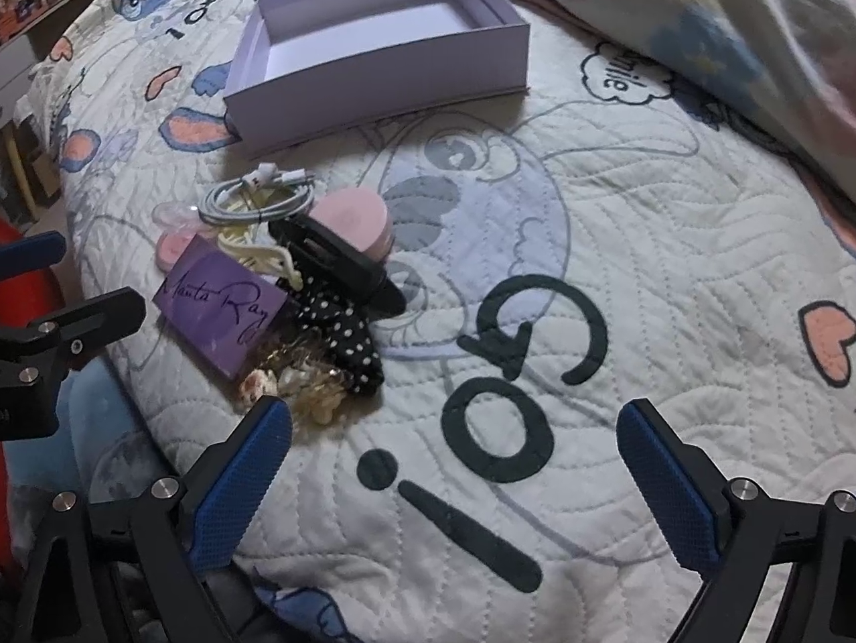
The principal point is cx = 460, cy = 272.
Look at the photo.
Prompt: how far is the purple card from the camera along each axis (x forward, y left, z up)? give three numbers in inches.
Response: (7.4, 5.0, -0.4)

Prompt: Give the position of the black hair clip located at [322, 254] in the camera frame (x forward, y left, z up), in inches.
Response: (8.2, 2.7, 0.6)

